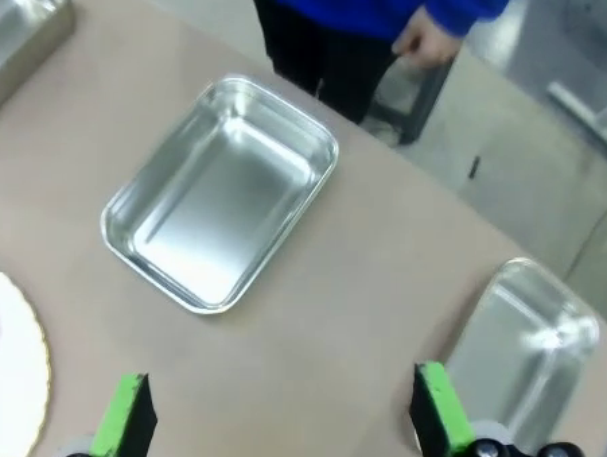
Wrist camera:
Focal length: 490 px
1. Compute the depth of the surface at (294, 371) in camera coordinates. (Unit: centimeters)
The surface at (294, 371) sits about 39.5 cm away.
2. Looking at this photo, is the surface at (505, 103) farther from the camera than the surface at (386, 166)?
yes
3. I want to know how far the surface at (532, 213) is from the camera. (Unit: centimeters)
Around 150.3 cm.
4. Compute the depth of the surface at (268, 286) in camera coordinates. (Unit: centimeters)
That's 41.3 cm.
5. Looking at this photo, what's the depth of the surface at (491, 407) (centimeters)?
The depth is 40.8 cm.
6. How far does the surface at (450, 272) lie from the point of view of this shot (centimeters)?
I'd estimate 43.9 cm.
